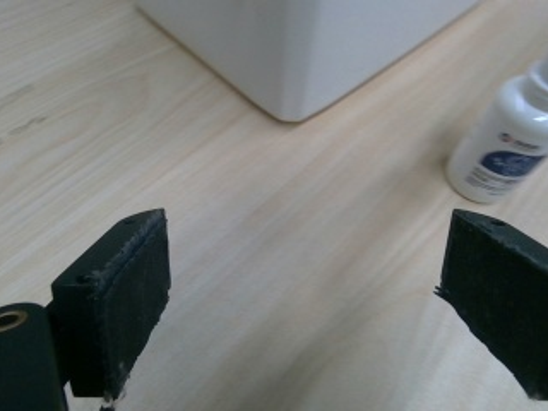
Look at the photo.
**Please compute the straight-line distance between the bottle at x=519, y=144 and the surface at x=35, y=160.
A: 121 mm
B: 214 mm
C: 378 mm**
B

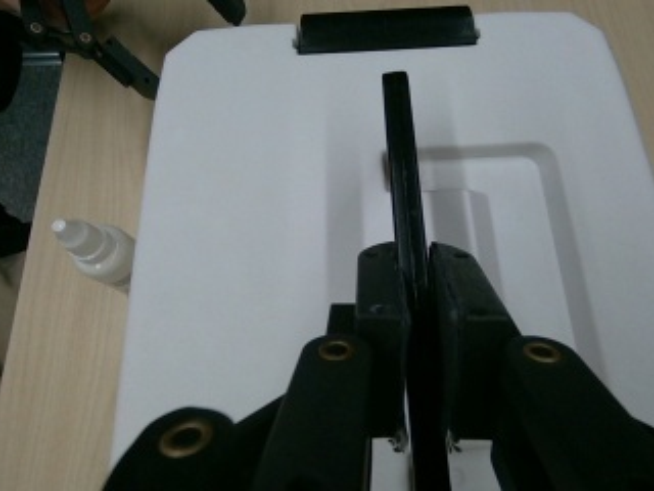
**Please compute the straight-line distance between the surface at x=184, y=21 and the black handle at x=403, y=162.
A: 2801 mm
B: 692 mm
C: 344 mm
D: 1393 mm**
C

